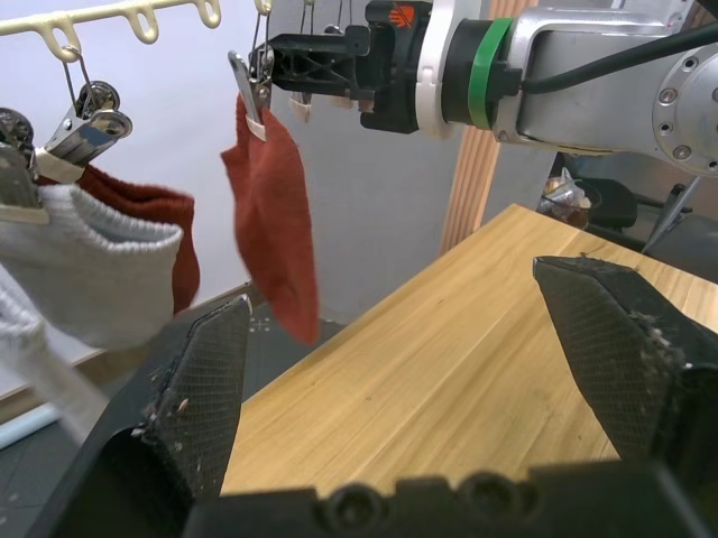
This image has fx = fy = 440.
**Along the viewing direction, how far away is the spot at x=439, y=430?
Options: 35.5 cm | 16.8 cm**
35.5 cm

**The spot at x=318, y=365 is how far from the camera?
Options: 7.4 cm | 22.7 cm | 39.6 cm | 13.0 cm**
39.6 cm

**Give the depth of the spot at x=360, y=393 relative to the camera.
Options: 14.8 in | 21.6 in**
14.8 in

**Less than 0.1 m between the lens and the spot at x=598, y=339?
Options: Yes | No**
Yes

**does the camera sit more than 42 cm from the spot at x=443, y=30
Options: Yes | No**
No

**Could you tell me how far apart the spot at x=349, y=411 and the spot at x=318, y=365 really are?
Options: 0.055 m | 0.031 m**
0.055 m

